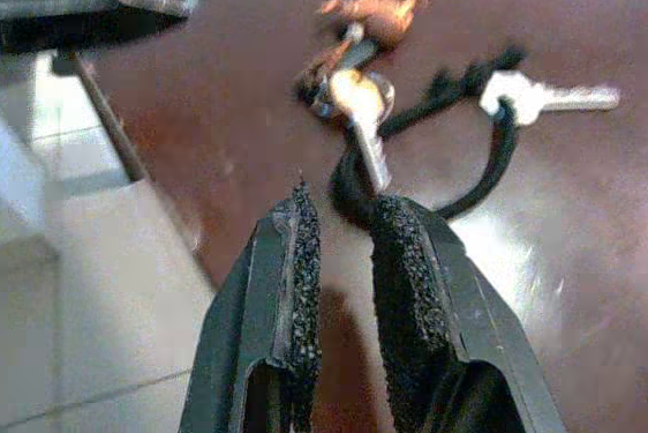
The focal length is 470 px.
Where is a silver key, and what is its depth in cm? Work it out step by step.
Pixel: (529, 96)
Endpoints: (483, 93), (593, 110)
Apparent span = √((593 - 483)² + (110 - 93)²) = 111 px
Physical span ≈ 4.5 cm
Distance from the camera = focal length · physical span / apparent span = 470 · 4.5 / 111 = 19.1 cm
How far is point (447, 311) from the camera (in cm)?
7.1
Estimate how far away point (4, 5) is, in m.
0.100
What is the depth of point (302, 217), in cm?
9.4
